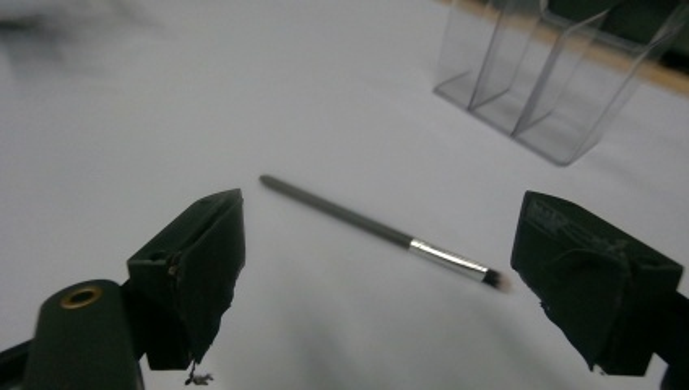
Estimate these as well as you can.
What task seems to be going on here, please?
A gripper seems to be getting ready to pick up a thin brush from the white surface.
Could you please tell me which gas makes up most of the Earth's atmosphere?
Nitrogen
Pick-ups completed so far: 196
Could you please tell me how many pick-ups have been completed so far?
196 pick-ups
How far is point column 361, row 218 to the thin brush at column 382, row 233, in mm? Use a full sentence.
Between point column 361, row 218 and the thin brush at column 382, row 233, the distance is 15mm.
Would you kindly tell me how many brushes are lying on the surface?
There is one brush.
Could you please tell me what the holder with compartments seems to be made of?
Clear plastic
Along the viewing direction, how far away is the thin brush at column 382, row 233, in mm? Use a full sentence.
From where the picture was taken, the thin brush at column 382, row 233 is about 201mm away.
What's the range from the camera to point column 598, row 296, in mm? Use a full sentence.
From where the picture was taken, point column 598, row 296 is about 68mm away.
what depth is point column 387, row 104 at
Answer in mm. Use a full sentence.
The distance between the lens and point column 387, row 104 is 292mm.
